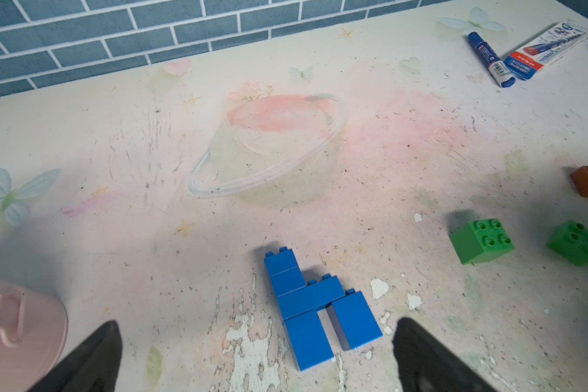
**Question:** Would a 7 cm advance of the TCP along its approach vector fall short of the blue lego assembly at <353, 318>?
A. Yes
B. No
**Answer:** A

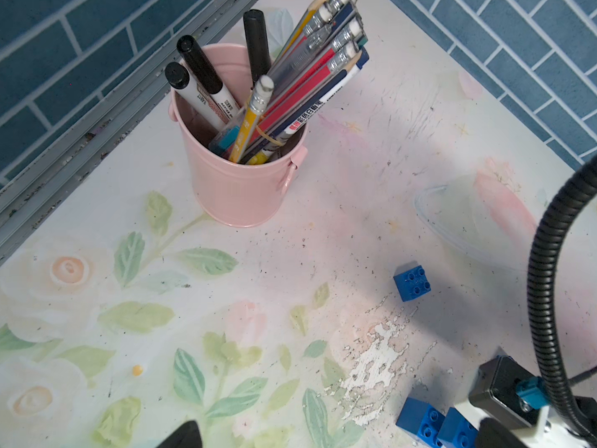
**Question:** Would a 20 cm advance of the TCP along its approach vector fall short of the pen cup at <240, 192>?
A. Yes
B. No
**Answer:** B

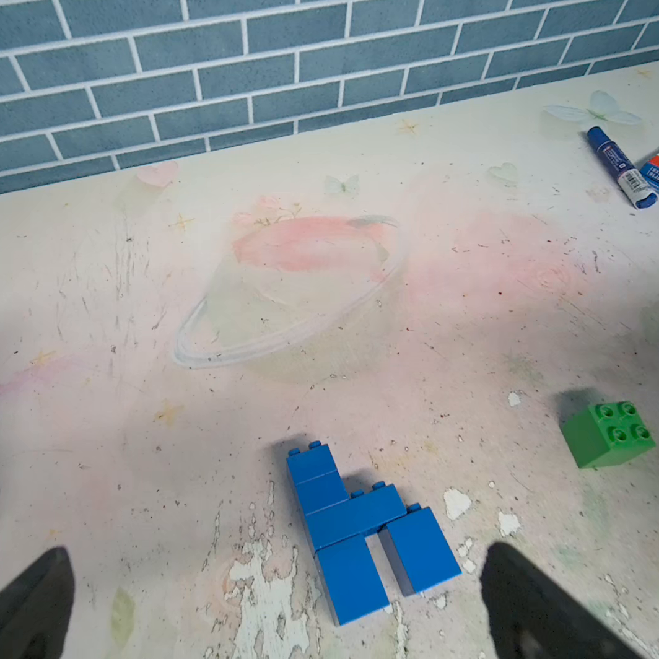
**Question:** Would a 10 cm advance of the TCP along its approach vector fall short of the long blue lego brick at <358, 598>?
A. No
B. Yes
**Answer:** A

